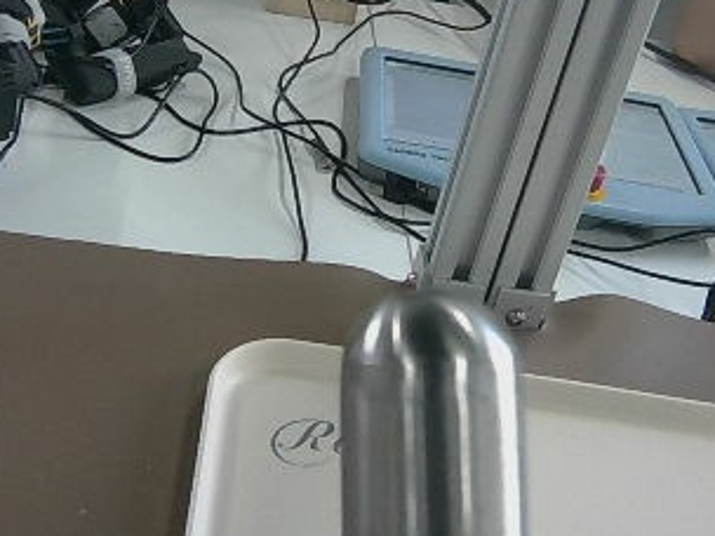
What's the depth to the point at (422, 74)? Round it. 98cm.
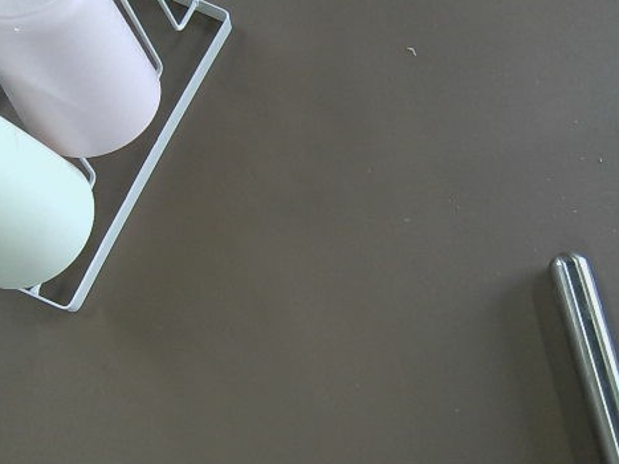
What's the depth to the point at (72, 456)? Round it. 36cm.
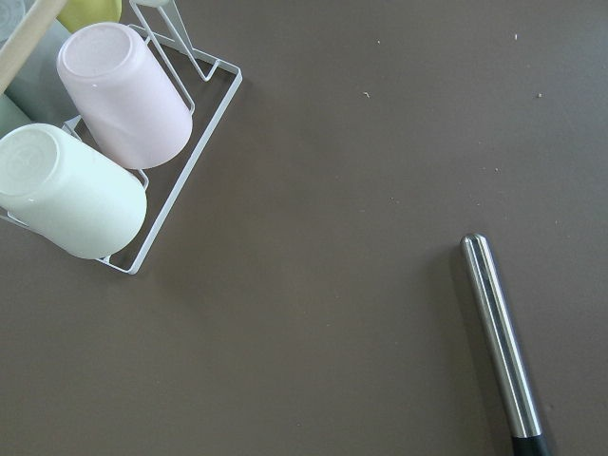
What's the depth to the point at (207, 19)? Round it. 47cm.
